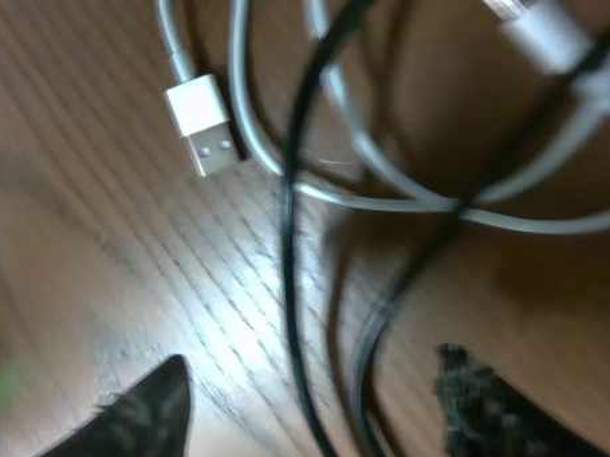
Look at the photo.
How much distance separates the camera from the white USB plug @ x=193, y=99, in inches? 4.9 in.
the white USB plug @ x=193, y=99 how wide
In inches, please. 0.6 in.
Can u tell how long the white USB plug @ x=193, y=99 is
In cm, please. 2.6 cm.
